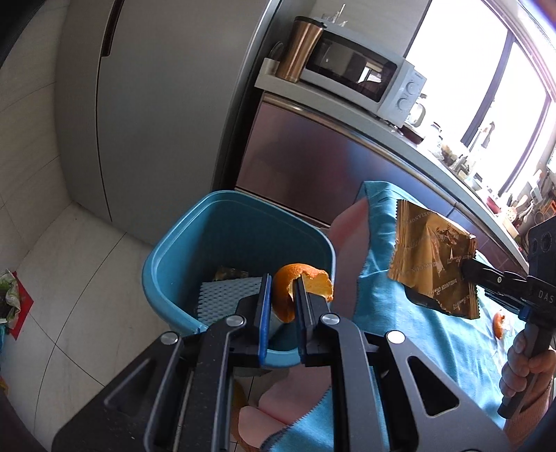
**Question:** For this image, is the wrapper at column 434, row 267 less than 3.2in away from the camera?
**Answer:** No.

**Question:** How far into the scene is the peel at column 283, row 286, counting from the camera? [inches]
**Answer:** 4.4in.

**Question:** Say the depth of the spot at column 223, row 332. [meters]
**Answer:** 0.068m.

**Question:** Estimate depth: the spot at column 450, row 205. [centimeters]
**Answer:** 56.1cm.

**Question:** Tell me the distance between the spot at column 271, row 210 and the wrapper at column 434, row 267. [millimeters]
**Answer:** 218mm.

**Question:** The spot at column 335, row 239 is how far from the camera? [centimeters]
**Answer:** 49.3cm.

